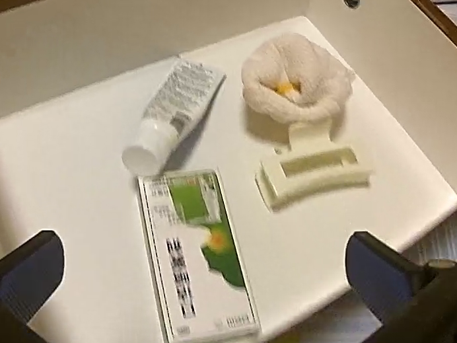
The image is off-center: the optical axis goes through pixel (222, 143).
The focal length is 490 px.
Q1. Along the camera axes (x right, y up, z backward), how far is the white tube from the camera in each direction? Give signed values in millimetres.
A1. (-18, 13, -371)

